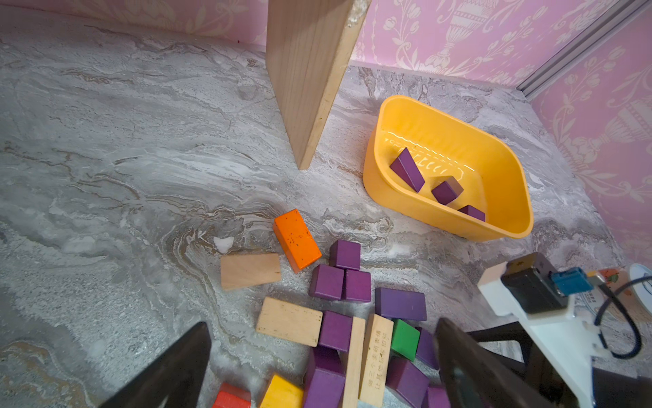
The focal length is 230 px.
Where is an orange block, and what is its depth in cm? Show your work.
Location: (296, 238)
Opposite edges: (282, 214), (309, 265)
Size in pixels = √((309 - 282)² + (265 - 214)²) = 58 px
Physical size ≈ 6.0 cm
Depth = focal length × physical size / size in pixels = 230 × 6.0 / 58 = 23.8 cm
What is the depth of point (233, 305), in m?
0.236
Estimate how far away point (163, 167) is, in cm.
27.2
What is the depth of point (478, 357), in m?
0.071
